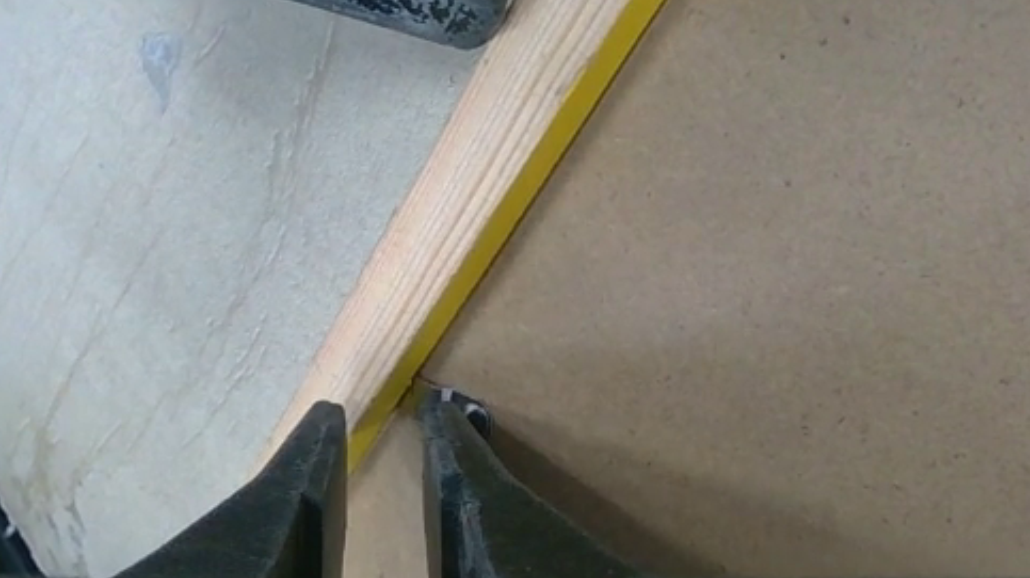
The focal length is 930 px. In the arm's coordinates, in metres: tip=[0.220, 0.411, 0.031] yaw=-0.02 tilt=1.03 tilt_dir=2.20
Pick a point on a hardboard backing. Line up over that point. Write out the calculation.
Hardboard backing: at (864, 333)
Going straight down, the gripper lands at: (439, 408)
Gap right in the image ≈ 0.068 m
Gap up in the image ≈ 0.020 m
Image right, in the arm's axes = (cos(yaw), sin(yaw)) = (cos(-0.02), sin(-0.02)) = (1.000, -0.020)
Image up, in the arm's axes = (-sin(yaw), cos(yaw)) = (0.020, 1.000)
Move = gap right × image right + gap up × image up = 0.068 × (1.000, -0.020) + 0.020 × (0.020, 1.000) = (0.068, 0.019) m
New position = tip + move = (0.220, 0.411) + (0.068, 0.019) = (0.288, 0.430) m
Distance to move = √(0.068² + 0.019²) = 0.071 m
Lined up before moving (within 0.02 m)? 0.071 ≥ 0.02, so no
